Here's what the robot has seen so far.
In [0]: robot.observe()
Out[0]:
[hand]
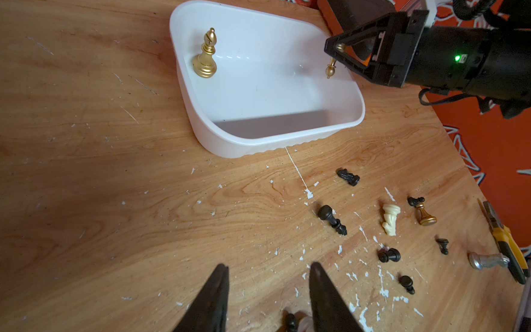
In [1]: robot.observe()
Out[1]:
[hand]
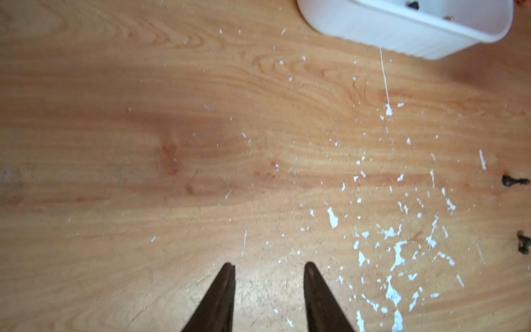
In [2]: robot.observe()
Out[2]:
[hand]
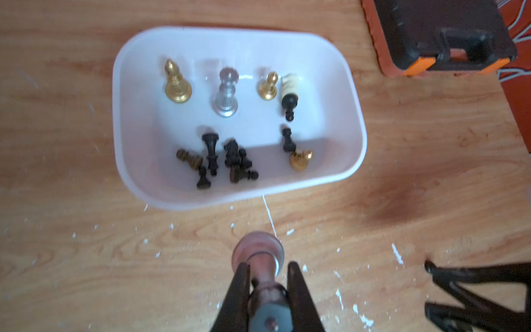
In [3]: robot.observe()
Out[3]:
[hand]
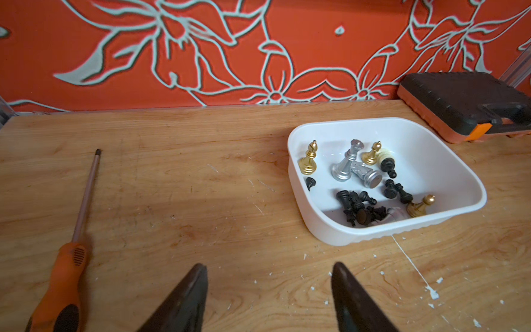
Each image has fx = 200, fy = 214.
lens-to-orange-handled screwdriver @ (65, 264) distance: 8 inches
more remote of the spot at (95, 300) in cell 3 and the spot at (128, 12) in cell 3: the spot at (128, 12) in cell 3
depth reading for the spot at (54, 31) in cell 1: 6 inches
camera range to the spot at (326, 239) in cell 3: 9 inches
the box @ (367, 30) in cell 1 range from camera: 8 inches
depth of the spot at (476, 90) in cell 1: 11 inches
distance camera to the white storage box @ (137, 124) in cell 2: 8 inches
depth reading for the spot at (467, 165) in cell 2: 14 inches
